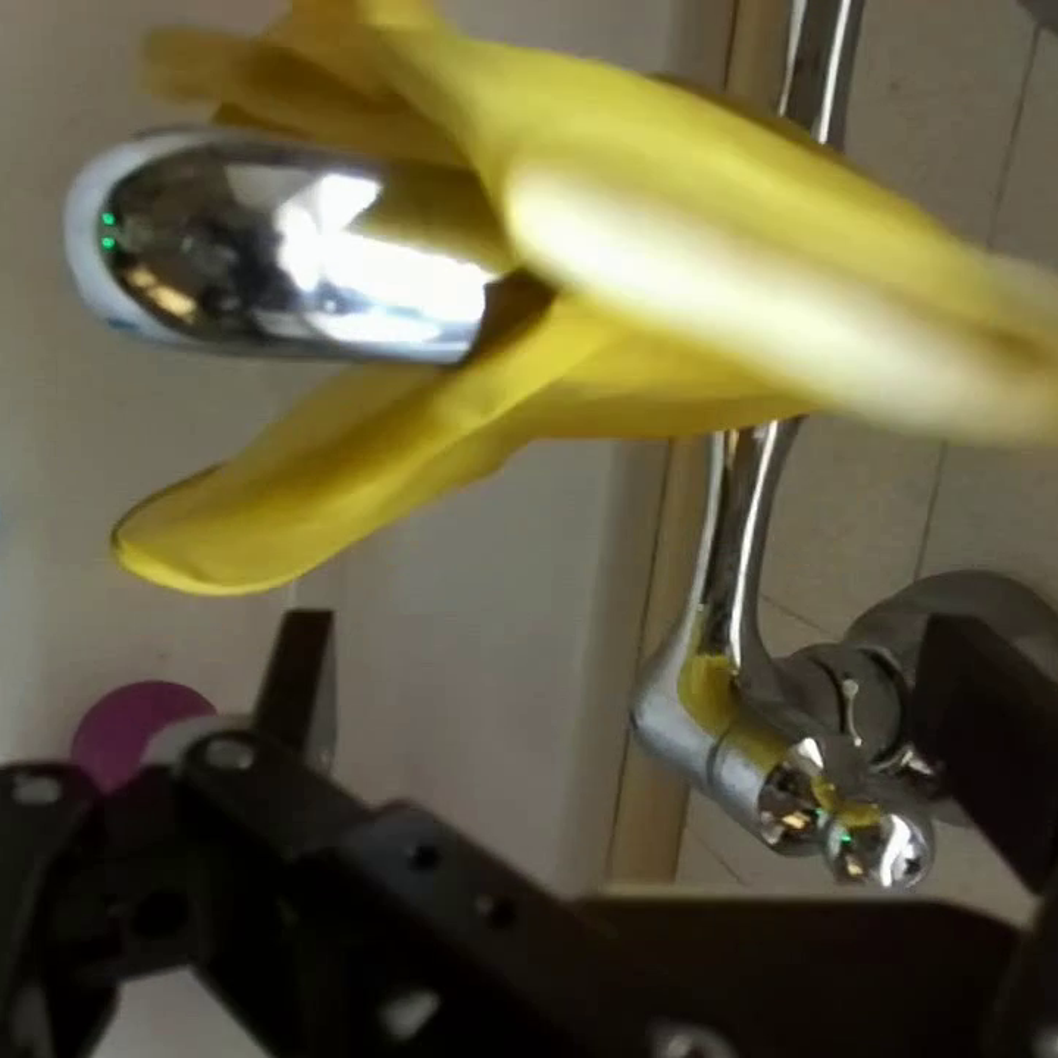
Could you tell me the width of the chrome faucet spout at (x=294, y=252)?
Around 2.7 centimetres, I'd say.
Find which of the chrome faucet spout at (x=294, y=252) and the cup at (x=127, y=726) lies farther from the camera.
The cup lies farther out.
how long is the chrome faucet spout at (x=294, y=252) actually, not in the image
I'd put the chrome faucet spout at (x=294, y=252) at 5.6 centimetres.
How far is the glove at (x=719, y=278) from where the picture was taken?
Around 13.2 centimetres.
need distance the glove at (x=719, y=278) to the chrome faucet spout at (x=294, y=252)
Straight line: 5.3 centimetres.
